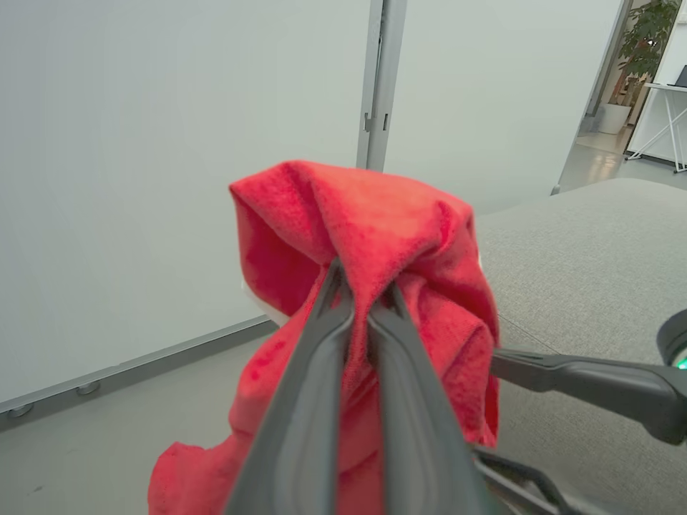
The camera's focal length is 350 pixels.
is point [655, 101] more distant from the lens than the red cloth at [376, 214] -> Yes.
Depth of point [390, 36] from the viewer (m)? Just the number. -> 0.65
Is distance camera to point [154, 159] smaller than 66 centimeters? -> Yes.
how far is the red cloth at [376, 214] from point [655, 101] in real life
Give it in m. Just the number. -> 4.76
